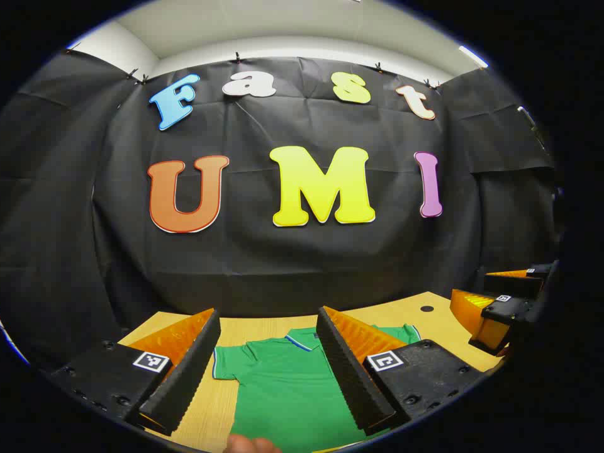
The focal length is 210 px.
(1) What depth does the camera see the collar at <298, 340> at? Roughly is fine.
Solution: 18 inches.
(2) What is the depth value of the light wooden table at <404, 311>? Roughly is fine.
Solution: 23 inches.
(3) So how far away from us is the point at <429, 152> in this picture? Roughly is fine.
Solution: 29 inches.
